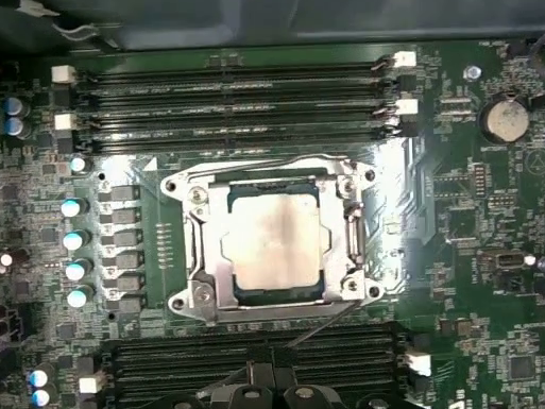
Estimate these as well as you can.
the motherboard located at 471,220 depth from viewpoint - 0.21 m
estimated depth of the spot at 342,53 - 0.20 m
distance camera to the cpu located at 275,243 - 0.20 m
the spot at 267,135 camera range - 0.20 m
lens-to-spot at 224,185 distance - 0.19 m
